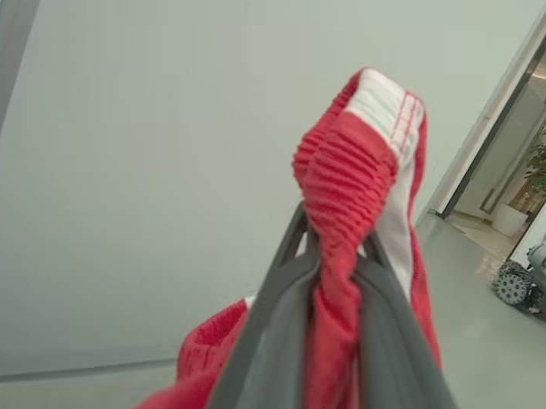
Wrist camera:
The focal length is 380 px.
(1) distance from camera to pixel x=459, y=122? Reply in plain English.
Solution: I'd say 90.4 cm.
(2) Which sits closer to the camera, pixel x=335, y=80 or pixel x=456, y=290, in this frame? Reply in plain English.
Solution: Pixel x=335, y=80 sits closer.
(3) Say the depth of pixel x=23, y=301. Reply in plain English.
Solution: That's 62.3 cm.
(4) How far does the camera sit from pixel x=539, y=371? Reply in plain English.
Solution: Depth: 171.4 cm.
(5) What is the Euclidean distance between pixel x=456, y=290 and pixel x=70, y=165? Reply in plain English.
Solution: Approximately 231.3 cm.
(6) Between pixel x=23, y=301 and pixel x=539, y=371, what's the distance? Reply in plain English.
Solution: Looks like 213.6 cm.
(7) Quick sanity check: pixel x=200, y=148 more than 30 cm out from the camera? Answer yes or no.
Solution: Yes.
